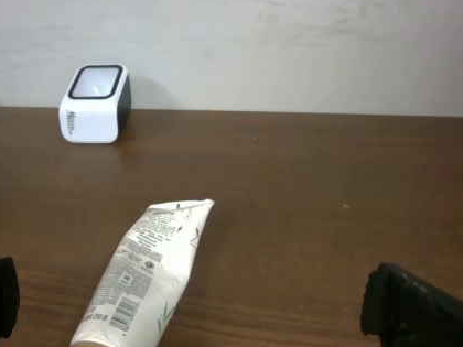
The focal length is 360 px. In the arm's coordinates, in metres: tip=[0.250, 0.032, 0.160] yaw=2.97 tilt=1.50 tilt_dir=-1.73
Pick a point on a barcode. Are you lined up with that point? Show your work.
Barcode: at (126, 310)
Where the gripper would land if lowered straight down: below the image
Offset right in the image ≈ -0.049 m
Offset up in the image ≈ 0.090 m
Image right, in the arm's axes = (cos(yaw), sin(yaw)) = (cos(2.97), sin(2.97)) = (-0.985, 0.171)
Image up, in the arm's axes = (-sin(yaw), cos(yaw)) = (-0.171, -0.985)
Move = offset right × image right + offset up × image up = -0.049 × (-0.985, 0.171) + 0.090 × (-0.171, -0.985) = (0.033, -0.097) m
Target = tip + move = (0.250, 0.032) + (0.033, -0.097) = (0.283, -0.065) m
Distance to move = √(0.033² + (-0.097)²) = 0.102 m
Lined up (within 0.02 m)? 0.102 ≥ 0.02, so no
